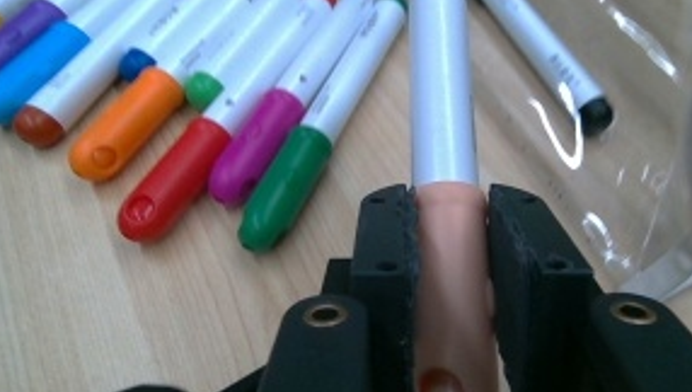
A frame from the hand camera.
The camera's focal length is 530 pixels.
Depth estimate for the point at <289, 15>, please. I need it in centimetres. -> 22.5 centimetres
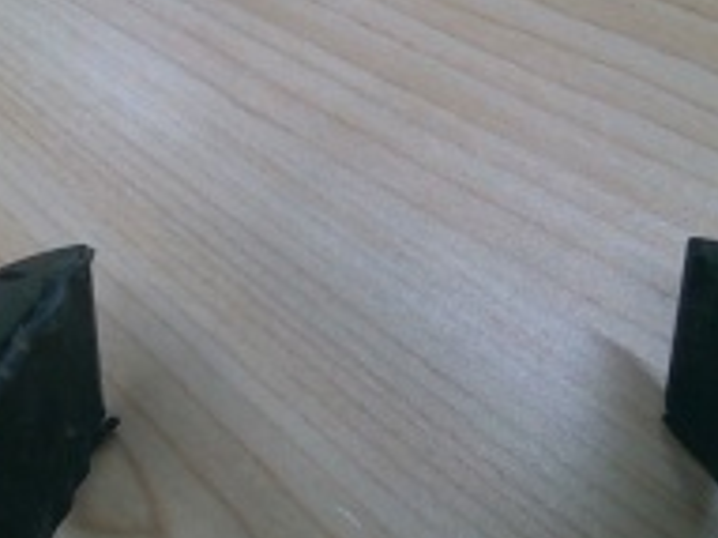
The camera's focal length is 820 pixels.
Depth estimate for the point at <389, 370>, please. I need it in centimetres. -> 10.8 centimetres
